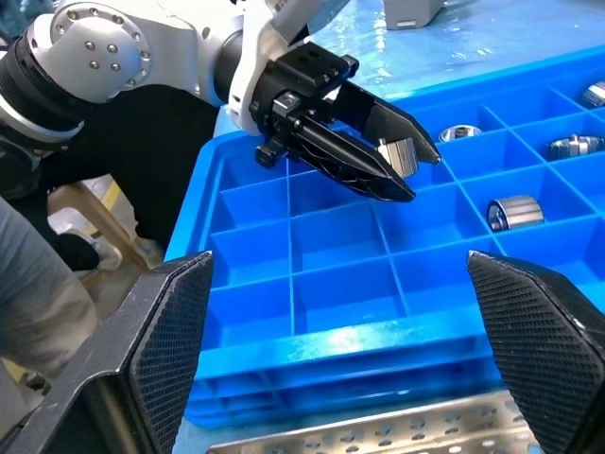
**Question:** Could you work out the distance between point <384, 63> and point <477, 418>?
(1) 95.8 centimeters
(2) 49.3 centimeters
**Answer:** 2

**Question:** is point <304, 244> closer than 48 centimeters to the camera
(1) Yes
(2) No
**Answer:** 1

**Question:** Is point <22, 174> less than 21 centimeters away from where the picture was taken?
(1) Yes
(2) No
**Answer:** 2

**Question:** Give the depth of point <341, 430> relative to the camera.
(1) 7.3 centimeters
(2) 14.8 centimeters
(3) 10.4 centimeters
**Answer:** 2

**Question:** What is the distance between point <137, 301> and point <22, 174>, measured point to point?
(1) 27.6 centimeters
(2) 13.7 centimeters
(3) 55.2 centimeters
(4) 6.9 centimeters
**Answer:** 1

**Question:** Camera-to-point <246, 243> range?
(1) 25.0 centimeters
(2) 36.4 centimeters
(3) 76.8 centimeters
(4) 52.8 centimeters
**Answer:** 1

